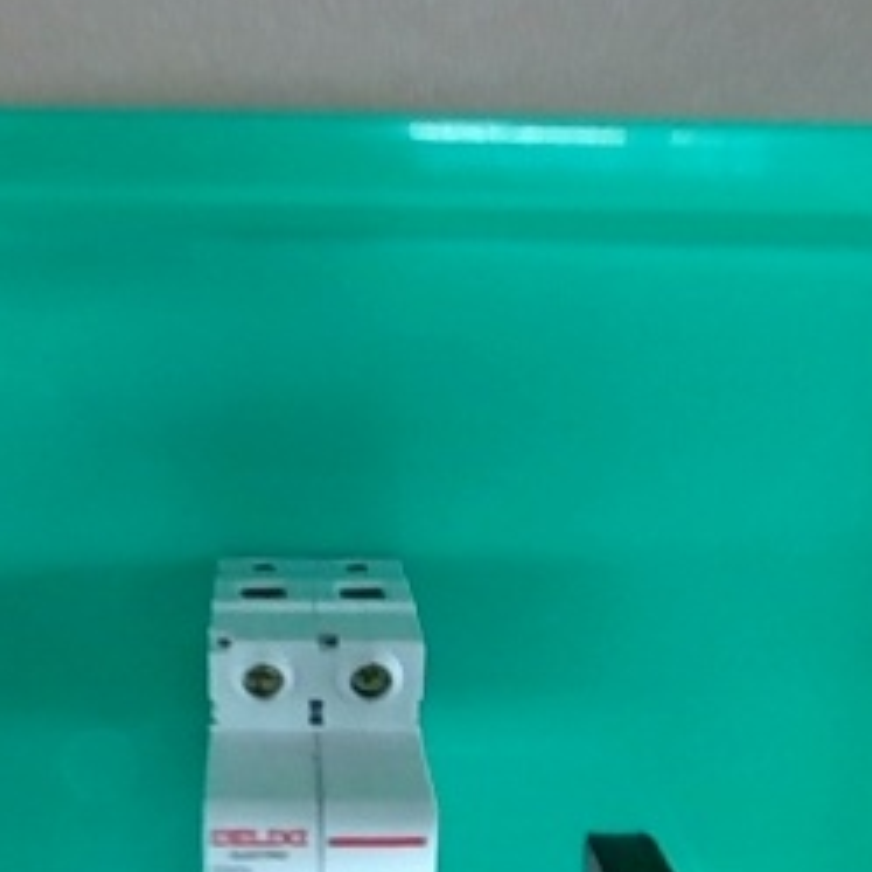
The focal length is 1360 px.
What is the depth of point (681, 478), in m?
0.260
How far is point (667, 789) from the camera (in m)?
0.277
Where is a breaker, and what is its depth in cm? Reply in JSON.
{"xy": [323, 807], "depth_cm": 20.6}
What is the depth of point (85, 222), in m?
0.247
